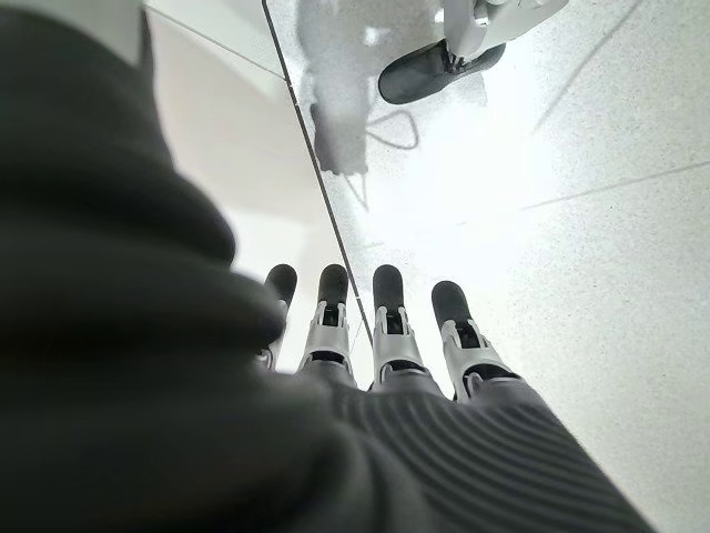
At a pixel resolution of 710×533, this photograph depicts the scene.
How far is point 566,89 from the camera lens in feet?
1.579

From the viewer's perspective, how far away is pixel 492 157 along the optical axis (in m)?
0.528

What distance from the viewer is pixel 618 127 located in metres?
0.476

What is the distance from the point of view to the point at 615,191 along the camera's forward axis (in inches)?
19.64

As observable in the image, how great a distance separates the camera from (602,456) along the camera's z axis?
1.992 feet

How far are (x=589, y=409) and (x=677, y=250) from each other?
0.305 meters

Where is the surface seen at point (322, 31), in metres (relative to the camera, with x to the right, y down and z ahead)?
(-0.007, -0.386, 0.536)

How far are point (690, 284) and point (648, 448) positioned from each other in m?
0.313

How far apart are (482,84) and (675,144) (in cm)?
28.7

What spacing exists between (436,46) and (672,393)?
0.695 metres

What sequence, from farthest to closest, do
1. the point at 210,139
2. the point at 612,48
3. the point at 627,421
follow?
the point at 627,421 > the point at 612,48 > the point at 210,139

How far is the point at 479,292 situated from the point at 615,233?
0.713ft

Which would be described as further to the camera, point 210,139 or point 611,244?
point 611,244

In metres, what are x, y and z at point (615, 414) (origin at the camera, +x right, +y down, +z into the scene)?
(0.518, 0.262, 0.584)

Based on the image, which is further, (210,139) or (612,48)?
(612,48)

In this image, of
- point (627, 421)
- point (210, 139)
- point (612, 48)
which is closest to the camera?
point (210, 139)

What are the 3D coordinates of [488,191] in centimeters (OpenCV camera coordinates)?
(26.6, -12.7, 54.3)

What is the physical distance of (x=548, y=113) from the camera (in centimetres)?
49.5

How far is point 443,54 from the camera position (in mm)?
463

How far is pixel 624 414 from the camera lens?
580 millimetres

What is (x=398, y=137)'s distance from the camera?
55.2 cm

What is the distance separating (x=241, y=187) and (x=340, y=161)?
300mm

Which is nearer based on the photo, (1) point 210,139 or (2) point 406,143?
(1) point 210,139
